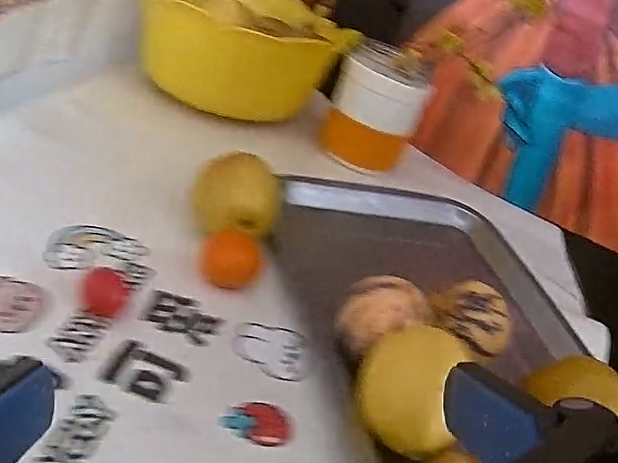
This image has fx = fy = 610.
Input: If the small red fruit @ (106, 291) gets towed away from the middle of the image, which side goes last, right or left?
Output: right
Input: Tap the white-and-orange cup on its side nearest the pear. Does it scoot left or right as the camera sees it?
Output: right
Input: Dragging the mouse pointer from the small red fruit @ (106, 291) to the pear in this image, which way would it move, right or left?
Output: right
Input: Turn this photo 90° to the right: does the white-and-orange cup end up above or below the mandarin @ (232, 260)?
Output: below
